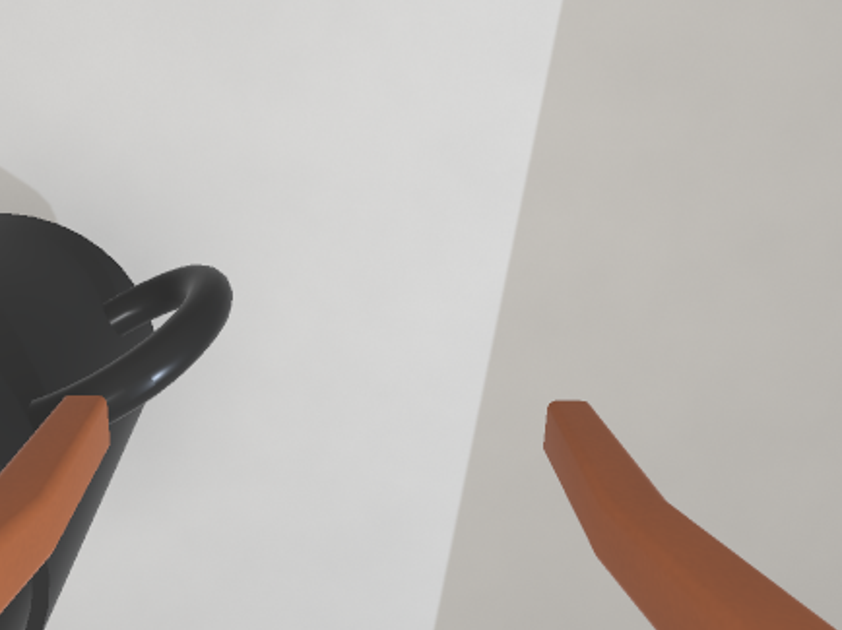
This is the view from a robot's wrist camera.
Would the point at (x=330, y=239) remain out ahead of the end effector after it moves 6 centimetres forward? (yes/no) yes
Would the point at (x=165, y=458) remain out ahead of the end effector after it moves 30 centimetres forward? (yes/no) no
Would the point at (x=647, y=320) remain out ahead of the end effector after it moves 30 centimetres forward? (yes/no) no
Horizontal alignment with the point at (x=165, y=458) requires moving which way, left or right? left
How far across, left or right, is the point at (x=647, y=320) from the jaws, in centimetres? right by 9.3
